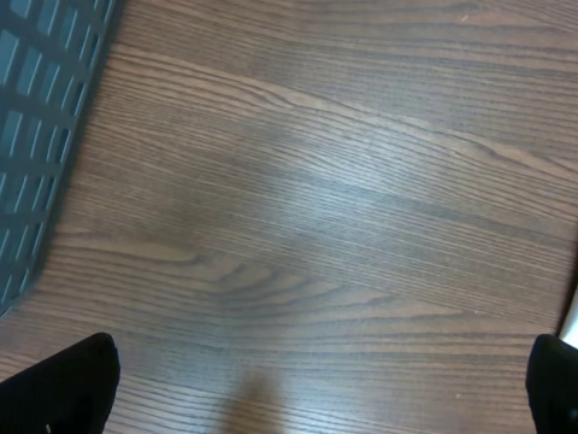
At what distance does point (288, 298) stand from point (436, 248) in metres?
0.144

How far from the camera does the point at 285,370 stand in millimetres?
356

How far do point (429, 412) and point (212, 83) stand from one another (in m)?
0.362

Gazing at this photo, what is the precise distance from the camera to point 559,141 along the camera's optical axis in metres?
0.353

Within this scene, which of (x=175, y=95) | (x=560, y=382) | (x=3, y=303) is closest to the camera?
(x=560, y=382)

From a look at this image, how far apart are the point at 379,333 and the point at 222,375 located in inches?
5.84

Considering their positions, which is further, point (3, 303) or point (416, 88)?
point (416, 88)

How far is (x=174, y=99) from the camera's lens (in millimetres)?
345

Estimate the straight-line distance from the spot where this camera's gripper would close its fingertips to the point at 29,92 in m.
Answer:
0.233

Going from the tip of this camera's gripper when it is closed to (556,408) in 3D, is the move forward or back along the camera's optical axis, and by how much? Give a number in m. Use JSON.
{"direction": "back", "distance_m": 0.020}

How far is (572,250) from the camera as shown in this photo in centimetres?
35.7

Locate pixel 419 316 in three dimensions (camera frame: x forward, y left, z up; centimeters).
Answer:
(35.7, -12.2, -9.3)

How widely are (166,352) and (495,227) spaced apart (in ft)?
1.057

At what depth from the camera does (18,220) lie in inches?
10.97

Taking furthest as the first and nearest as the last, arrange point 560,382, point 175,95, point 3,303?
point 175,95 → point 3,303 → point 560,382

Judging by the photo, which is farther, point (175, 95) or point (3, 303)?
point (175, 95)

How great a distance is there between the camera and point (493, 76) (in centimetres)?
34.9

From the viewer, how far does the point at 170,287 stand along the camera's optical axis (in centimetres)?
35.2

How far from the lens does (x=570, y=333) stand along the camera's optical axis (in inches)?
13.61

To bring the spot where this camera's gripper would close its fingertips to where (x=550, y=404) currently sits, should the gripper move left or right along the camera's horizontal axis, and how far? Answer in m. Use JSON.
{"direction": "right", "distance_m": 0.048}

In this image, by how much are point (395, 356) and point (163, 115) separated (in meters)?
0.301

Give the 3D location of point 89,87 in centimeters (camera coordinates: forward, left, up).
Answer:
(31.8, 15.7, 10.2)

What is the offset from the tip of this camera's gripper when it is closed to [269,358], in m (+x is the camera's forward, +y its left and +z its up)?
(0.261, 0.023, -0.094)

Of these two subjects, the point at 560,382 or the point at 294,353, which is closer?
the point at 560,382

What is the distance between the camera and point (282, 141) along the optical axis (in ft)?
1.142

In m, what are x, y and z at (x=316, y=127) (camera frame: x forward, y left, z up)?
(0.348, -0.025, 0.080)

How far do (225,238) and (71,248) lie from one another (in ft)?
0.432
